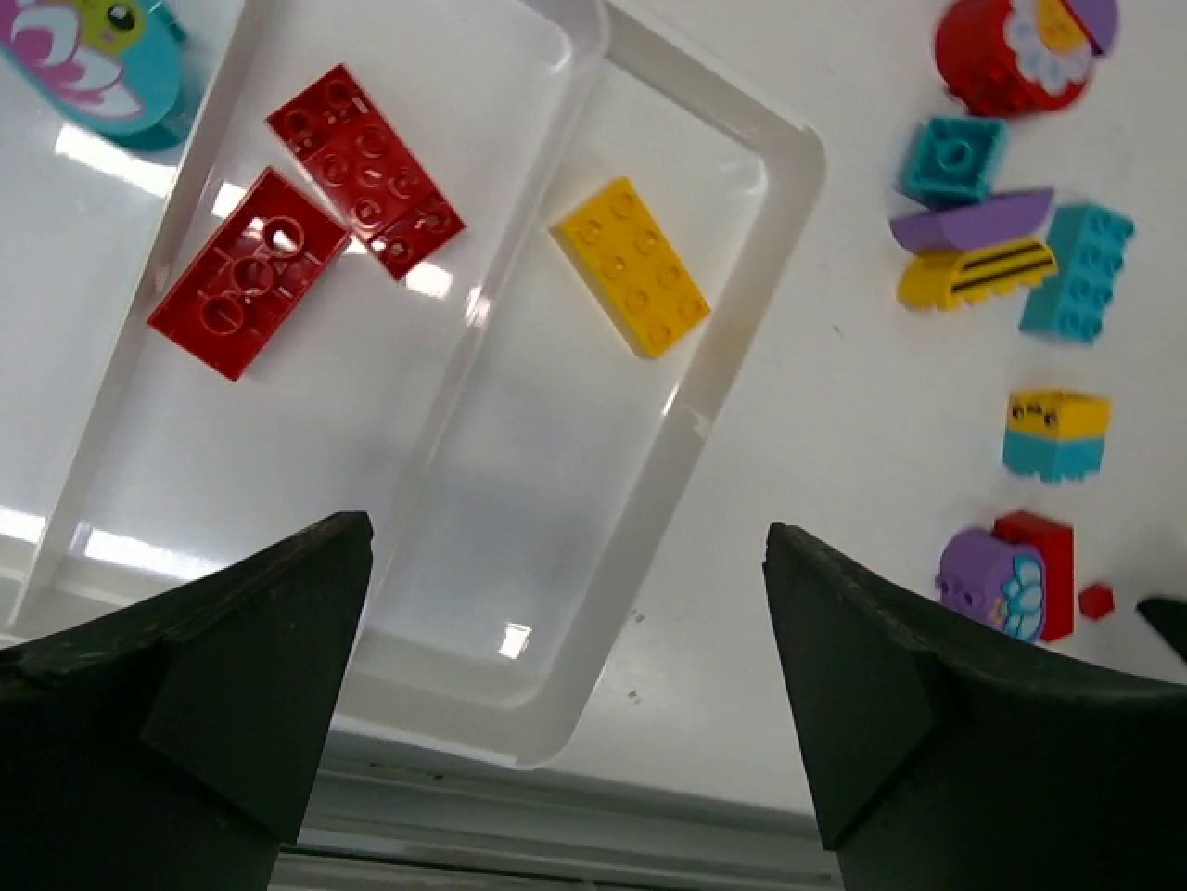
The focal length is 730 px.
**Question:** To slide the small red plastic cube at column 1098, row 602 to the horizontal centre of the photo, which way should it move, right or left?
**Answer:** left

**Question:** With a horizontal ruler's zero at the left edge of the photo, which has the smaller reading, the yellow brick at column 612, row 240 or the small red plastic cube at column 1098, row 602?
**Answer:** the yellow brick

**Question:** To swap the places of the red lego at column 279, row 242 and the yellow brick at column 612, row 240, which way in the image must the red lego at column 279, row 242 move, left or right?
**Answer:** right

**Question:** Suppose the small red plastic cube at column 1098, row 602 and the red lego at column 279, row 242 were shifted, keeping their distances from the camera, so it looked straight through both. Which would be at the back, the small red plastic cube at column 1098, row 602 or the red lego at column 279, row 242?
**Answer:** the small red plastic cube

